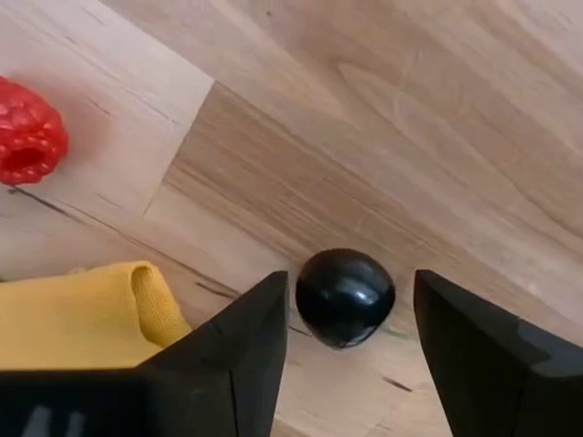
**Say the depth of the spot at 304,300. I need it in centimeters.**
10.9cm.

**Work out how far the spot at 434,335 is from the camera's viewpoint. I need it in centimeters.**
8.8cm.

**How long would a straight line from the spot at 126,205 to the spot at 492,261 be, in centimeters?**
10.5cm.

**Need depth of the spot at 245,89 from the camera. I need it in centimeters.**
9.9cm.

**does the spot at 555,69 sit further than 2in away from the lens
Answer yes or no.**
Yes.

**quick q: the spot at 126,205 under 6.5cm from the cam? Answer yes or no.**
No.

